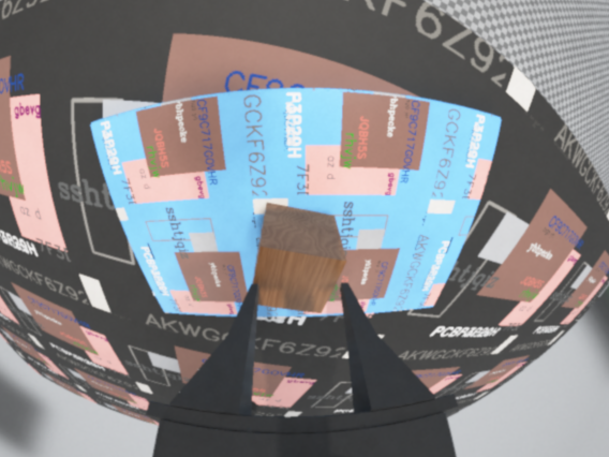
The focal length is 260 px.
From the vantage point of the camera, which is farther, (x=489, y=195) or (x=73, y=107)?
(x=489, y=195)

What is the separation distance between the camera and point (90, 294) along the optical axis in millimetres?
201

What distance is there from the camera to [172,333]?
236mm

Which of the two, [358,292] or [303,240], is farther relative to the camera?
[358,292]

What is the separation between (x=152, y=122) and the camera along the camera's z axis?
11.3cm

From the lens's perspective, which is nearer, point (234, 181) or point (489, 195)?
point (234, 181)

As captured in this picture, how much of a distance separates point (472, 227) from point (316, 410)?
0.429 metres

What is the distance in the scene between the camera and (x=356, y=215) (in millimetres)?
153

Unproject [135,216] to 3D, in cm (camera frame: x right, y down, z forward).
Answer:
(-11.1, -0.9, 14.4)

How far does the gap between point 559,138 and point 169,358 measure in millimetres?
481

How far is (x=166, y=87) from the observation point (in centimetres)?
11.1

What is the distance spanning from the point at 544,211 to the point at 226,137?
0.272 meters

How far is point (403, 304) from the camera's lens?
8.08 inches

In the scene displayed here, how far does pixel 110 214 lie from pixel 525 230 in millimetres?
352

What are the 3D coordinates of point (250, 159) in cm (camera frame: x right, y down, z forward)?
(-2.8, -3.7, 13.0)

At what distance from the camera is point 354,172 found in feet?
0.450

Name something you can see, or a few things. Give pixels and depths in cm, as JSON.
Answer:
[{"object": "book", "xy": [301, 159], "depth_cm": 13.2}, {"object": "block", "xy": [297, 259], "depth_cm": 11.6}]

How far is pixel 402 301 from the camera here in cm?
20.3
